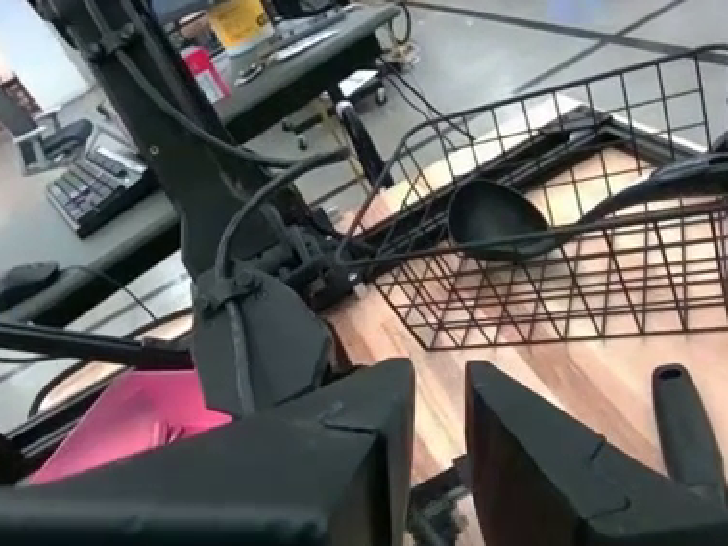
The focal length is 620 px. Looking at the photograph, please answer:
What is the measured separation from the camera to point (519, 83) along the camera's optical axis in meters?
3.134

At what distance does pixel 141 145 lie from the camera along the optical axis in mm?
366

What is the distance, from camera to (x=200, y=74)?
3.195ft

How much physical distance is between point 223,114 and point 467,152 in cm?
38.4

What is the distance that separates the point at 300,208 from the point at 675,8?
3201 mm

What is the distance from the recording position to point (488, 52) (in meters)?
3.666

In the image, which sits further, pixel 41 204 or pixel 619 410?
pixel 41 204

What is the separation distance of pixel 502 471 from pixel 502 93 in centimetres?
324.7

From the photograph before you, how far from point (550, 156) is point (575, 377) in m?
0.313

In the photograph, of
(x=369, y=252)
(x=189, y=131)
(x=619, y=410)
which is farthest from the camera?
(x=369, y=252)

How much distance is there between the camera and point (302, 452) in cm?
6.3

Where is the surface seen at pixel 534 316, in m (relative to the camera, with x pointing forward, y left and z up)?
(0.511, -0.141, -0.036)

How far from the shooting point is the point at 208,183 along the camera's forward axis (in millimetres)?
373

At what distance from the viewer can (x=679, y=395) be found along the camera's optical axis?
0.372 metres

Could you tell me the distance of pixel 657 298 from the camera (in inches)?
18.38

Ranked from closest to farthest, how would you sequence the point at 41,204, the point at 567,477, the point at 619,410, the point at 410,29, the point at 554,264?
the point at 567,477
the point at 619,410
the point at 554,264
the point at 41,204
the point at 410,29

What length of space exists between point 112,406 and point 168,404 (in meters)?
0.049

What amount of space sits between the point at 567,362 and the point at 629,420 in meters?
0.071

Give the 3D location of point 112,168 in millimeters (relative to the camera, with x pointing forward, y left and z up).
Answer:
(1135, 451, 188)

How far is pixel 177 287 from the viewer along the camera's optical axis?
91.0cm

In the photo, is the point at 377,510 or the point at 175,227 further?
the point at 175,227

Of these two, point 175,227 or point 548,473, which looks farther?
point 175,227

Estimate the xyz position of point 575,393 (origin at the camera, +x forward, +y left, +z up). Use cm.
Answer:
(43.4, -14.8, -8.4)
